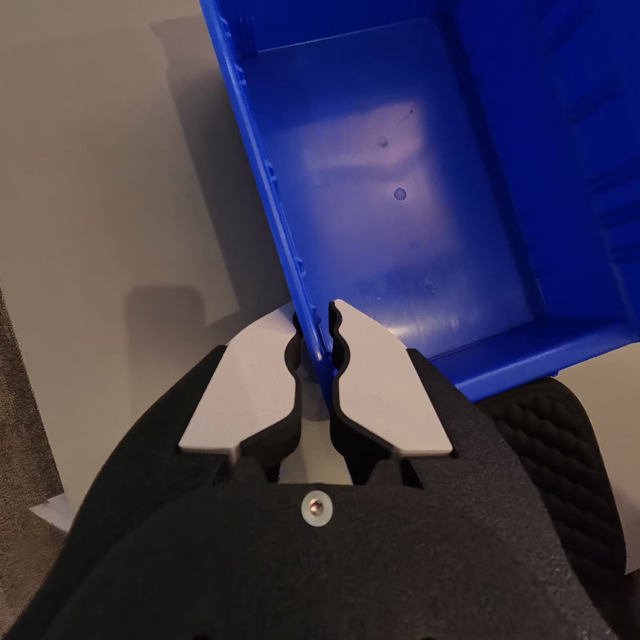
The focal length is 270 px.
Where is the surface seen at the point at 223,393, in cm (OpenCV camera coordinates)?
(-2.8, 2.1, 7.6)

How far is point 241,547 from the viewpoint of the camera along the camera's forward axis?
0.04 metres

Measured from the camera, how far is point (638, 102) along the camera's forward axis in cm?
14.3

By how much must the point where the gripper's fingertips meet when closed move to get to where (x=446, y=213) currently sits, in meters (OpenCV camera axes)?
(0.101, -0.077, 0.070)

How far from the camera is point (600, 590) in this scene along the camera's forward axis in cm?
20.4

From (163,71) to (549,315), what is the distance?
0.35 m

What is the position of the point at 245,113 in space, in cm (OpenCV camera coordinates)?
(-2.9, -8.1, 10.5)

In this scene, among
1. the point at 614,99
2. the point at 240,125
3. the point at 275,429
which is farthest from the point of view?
the point at 614,99

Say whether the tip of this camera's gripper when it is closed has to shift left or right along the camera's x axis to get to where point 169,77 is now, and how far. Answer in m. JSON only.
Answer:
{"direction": "left", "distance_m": 0.109}

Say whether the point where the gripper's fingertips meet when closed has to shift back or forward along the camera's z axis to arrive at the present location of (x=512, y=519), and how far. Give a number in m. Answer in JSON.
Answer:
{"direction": "back", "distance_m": 0.092}

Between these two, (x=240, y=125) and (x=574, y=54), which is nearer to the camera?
(x=240, y=125)

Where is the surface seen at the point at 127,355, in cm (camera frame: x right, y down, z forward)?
(-13.4, 2.5, 18.7)

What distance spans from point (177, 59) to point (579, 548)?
47.1cm

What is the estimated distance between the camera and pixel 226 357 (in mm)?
90

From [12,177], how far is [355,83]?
0.25 m

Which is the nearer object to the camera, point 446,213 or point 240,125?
point 240,125

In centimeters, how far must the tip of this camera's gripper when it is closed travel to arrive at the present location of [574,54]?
21.5

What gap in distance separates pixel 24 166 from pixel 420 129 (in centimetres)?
28.7

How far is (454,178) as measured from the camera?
0.22 m

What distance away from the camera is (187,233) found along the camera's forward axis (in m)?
0.19

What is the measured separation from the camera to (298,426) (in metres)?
0.07

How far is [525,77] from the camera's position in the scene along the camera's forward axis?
0.611ft

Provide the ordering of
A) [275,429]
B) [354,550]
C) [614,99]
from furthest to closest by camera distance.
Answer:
[614,99]
[275,429]
[354,550]

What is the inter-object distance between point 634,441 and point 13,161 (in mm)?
525

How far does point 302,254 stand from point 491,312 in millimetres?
156

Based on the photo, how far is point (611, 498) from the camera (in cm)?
20.5

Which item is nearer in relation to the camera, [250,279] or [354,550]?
[354,550]
